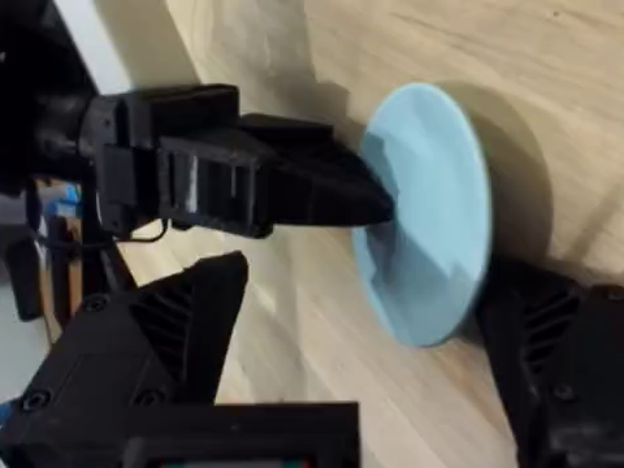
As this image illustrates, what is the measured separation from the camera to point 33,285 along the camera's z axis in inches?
91.26

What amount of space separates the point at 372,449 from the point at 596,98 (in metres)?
0.23

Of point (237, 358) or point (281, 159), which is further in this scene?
point (237, 358)

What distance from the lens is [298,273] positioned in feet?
1.09

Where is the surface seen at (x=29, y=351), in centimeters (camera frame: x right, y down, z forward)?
(-135.1, 56.5, 241.1)

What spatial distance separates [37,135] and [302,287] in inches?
6.99

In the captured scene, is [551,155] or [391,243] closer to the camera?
[551,155]

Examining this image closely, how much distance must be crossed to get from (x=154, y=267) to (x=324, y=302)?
34.8cm

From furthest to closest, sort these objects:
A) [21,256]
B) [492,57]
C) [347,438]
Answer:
[21,256], [492,57], [347,438]

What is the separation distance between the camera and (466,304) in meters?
0.18

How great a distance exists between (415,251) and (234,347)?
0.898ft

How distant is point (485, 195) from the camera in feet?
0.51

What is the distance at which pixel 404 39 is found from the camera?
221 mm

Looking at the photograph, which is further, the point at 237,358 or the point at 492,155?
the point at 237,358

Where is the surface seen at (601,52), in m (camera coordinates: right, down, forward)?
(0.098, -0.061, 0.152)

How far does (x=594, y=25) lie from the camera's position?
0.15 meters

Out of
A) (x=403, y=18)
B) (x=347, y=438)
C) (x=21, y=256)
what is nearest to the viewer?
(x=347, y=438)

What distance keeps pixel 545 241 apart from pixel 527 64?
6.8cm

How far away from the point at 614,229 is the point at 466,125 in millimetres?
63

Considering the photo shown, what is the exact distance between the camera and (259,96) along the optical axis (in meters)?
0.34

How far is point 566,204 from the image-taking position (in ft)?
0.56

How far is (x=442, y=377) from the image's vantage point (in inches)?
9.25

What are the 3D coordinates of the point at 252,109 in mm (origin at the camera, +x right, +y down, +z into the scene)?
(-42, -89, 345)
